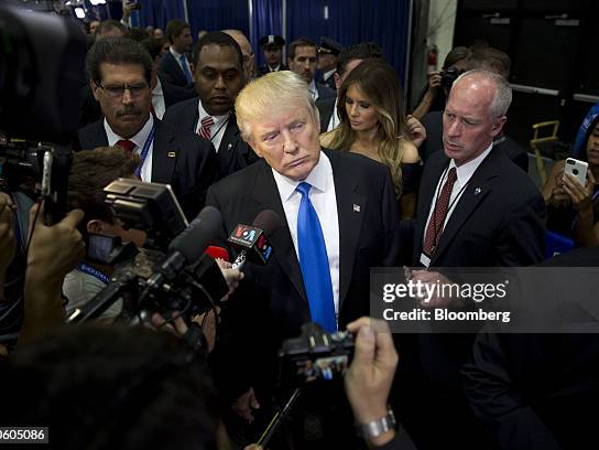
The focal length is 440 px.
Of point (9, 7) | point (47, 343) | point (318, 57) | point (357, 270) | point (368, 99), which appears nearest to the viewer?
point (47, 343)

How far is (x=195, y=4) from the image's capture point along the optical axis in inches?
354

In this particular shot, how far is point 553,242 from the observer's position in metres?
2.61

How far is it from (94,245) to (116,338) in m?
0.69

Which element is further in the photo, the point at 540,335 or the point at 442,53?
the point at 442,53

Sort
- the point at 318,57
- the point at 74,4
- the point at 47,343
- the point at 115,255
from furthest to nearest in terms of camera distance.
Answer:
1. the point at 74,4
2. the point at 318,57
3. the point at 115,255
4. the point at 47,343

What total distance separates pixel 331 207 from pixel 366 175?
0.71 ft

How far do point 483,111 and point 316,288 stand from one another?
1113 mm

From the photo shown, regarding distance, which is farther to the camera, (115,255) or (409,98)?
(409,98)

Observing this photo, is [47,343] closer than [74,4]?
Yes

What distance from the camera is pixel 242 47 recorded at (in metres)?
3.93

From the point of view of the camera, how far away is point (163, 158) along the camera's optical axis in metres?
2.32

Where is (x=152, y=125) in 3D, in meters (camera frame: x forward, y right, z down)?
(2.39, -0.78, -0.53)

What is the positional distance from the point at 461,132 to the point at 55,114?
172 cm

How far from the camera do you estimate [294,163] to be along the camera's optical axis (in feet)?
5.71

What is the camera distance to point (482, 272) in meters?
1.90

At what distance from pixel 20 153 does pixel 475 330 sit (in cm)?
187

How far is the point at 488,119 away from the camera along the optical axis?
6.57 feet

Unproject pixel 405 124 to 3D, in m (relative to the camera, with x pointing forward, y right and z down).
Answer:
(2.77, 0.67, -0.63)

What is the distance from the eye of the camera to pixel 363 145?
267 cm

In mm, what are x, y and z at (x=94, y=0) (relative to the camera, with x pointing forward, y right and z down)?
(7707, -3519, -3844)

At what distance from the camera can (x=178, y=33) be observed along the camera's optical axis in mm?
5606

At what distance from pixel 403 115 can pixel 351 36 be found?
739 centimetres
